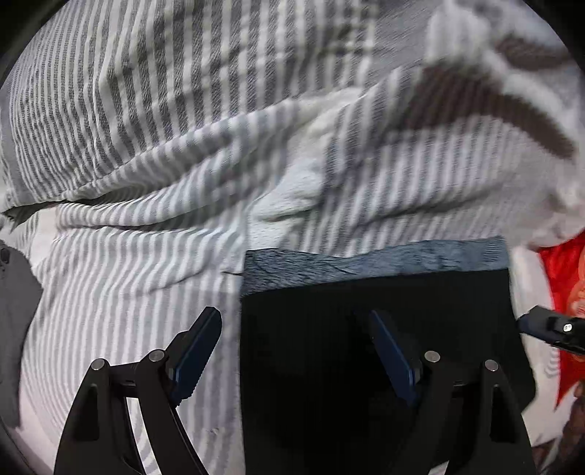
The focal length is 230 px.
Input: Depth estimate for the spot at pixel (165, 84), please. Answer in a sentence.
Output: In this image, the depth of the spot at pixel (165, 84) is roughly 11 cm.
Input: Looking at this photo, what's the depth of the spot at pixel (131, 391)? Answer in a sentence.
Output: The spot at pixel (131, 391) appears at a camera distance of 5 cm.
Input: Would you say the spot at pixel (221, 124) lies more than 6.4 cm from where the camera is? (Y/N)
Output: Y
Input: Where along the depth axis is the spot at pixel (310, 132), counting from the camera? Answer in a sentence.
Output: By my estimate, the spot at pixel (310, 132) is 16 cm from the camera.
Input: How far does the spot at pixel (108, 281) lie from the point of view of this shot? Answer in a sentence.
Output: The spot at pixel (108, 281) lies at roughly 17 cm from the camera.
Input: How far is the spot at pixel (310, 132) located from the spot at pixel (221, 124)? Answer in a sentence.
Output: The direct distance between the spot at pixel (310, 132) and the spot at pixel (221, 124) works out to 7 cm.
Input: depth of the spot at pixel (457, 193)
Answer in a sentence.
Output: In camera coordinates, the spot at pixel (457, 193) has a depth of 16 cm.
